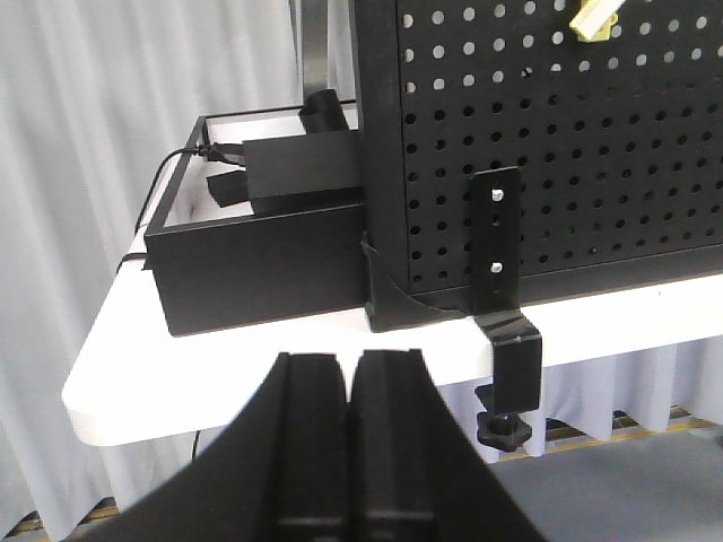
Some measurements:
Any white table in view? Yes or no?
Yes
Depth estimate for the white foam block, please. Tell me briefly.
I don't see a white foam block.
Estimate the camera's range to the black box at (259, 259). Tell me briefly.
The black box at (259, 259) sits 34.8 cm from the camera.
